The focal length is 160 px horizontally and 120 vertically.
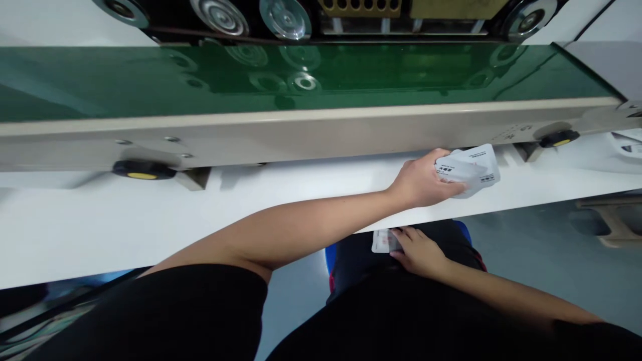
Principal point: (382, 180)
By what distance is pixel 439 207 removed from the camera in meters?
0.261

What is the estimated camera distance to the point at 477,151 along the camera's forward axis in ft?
0.608

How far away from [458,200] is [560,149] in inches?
10.97

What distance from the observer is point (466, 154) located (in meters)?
0.190

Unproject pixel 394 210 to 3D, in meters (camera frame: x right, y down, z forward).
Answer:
(0.015, 0.051, 0.207)

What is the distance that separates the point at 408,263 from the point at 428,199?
0.208 m

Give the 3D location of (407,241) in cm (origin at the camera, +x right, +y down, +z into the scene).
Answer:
(4.9, 16.5, 32.6)

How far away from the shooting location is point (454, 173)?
20.8 centimetres

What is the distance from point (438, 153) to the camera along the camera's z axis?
0.208 metres

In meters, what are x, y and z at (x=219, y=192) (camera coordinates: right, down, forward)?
(-0.261, 0.025, 0.254)

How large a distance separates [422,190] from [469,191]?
95 mm

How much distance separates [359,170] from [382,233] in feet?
0.662

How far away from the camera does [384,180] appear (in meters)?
0.278

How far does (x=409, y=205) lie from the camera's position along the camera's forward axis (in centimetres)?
20.8

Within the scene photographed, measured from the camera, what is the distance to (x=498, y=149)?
0.319 m

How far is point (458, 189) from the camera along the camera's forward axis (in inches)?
8.18
